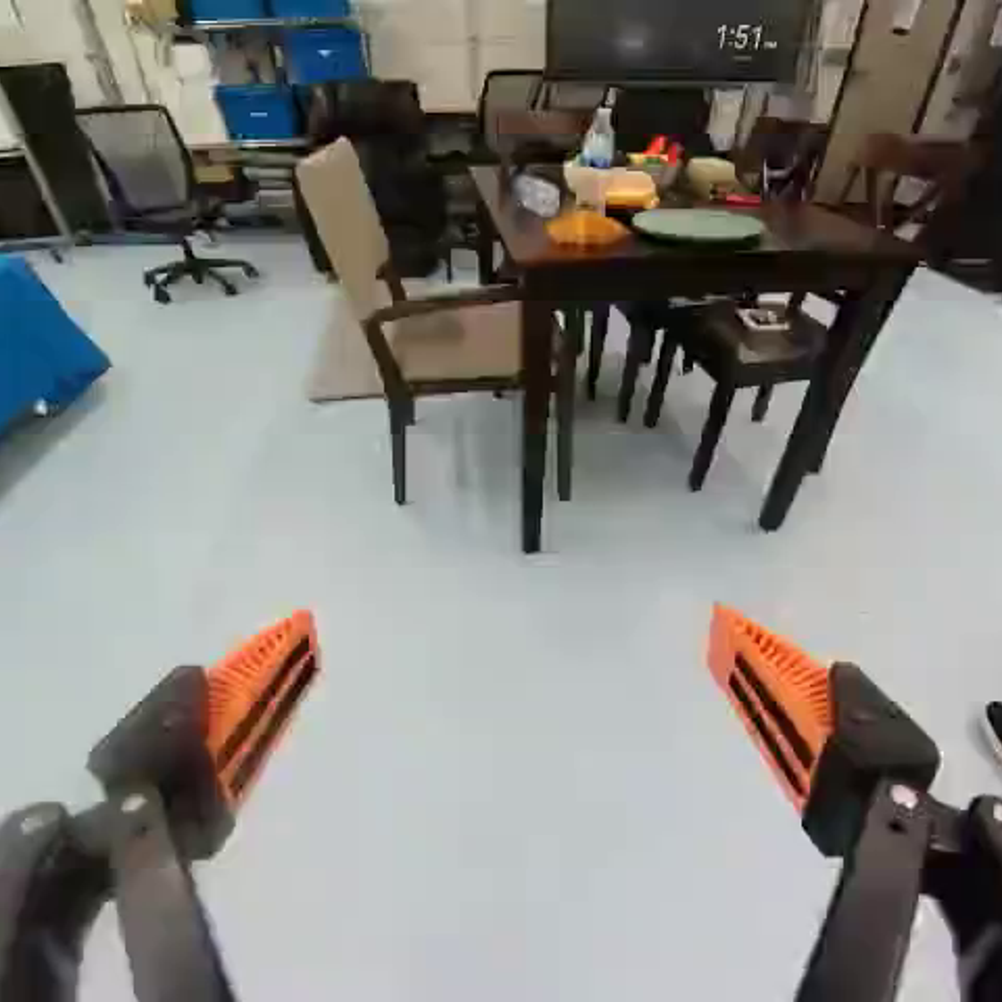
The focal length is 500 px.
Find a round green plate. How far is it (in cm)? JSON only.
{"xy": [698, 230], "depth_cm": 96.2}
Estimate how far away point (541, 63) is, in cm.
365.8
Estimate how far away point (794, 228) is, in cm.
101.7
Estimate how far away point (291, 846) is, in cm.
81.8
